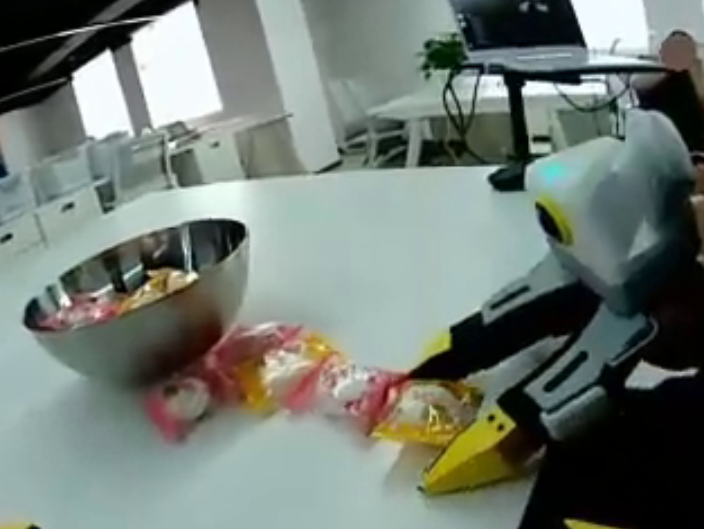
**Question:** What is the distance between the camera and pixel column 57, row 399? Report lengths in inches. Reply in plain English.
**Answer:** About 13.8 inches.

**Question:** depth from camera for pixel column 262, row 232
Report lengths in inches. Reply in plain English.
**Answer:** Pixel column 262, row 232 sits about 26.2 inches away.

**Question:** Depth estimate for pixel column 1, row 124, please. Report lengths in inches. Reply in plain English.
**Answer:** 211.2 inches from the camera.

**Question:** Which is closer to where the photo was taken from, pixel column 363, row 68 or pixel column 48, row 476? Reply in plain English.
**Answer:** The nearer one is pixel column 48, row 476.

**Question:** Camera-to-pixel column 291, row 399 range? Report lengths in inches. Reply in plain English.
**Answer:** The camera is 11.4 inches from pixel column 291, row 399.

